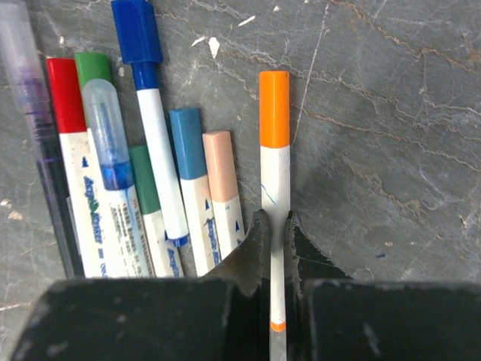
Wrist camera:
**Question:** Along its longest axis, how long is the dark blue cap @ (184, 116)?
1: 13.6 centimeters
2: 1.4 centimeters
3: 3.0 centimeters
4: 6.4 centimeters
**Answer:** 3

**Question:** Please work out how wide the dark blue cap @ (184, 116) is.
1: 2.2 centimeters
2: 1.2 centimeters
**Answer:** 2

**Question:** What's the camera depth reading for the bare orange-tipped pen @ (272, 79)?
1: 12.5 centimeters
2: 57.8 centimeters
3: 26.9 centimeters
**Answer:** 1

